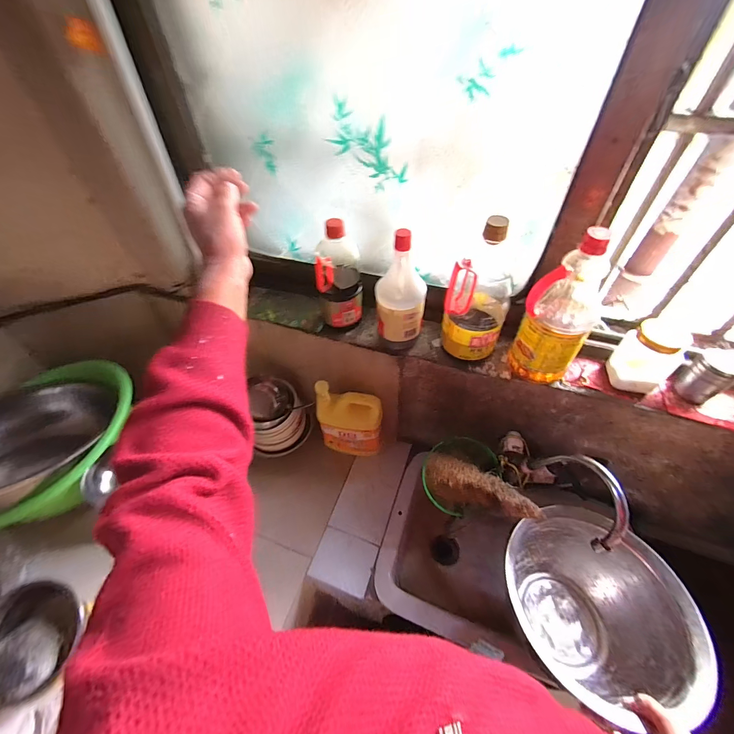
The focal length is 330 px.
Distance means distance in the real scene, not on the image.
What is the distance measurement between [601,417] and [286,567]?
0.718 meters

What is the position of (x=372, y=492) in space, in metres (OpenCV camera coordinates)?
(0.013, 0.304, 0.808)

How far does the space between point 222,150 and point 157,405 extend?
532 millimetres

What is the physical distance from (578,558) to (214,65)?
3.547 ft

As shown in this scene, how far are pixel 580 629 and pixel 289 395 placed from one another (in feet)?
2.422

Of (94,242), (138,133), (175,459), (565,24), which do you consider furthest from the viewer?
(94,242)

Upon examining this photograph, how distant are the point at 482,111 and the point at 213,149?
479 mm

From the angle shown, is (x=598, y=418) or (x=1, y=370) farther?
(x=1, y=370)

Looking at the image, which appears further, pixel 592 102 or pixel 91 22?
pixel 91 22

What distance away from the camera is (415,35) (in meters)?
0.415

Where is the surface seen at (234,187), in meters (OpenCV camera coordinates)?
(-0.162, -0.219, 0.408)

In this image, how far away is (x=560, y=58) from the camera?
15.45 inches

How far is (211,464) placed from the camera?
0.300m

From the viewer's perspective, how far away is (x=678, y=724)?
1.360 feet

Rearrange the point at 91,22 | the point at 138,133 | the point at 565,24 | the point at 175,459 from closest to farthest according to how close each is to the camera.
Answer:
1. the point at 175,459
2. the point at 565,24
3. the point at 91,22
4. the point at 138,133

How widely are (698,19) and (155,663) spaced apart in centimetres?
66.8

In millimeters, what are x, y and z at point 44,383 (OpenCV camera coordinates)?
(-686, 35, 711)

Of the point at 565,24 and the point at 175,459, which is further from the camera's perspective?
the point at 565,24

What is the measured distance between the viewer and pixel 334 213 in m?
0.637

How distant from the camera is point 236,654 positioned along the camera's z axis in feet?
0.590

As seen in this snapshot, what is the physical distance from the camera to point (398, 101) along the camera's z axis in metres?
0.468

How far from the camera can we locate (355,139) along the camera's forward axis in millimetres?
523

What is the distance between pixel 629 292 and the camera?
0.977 m
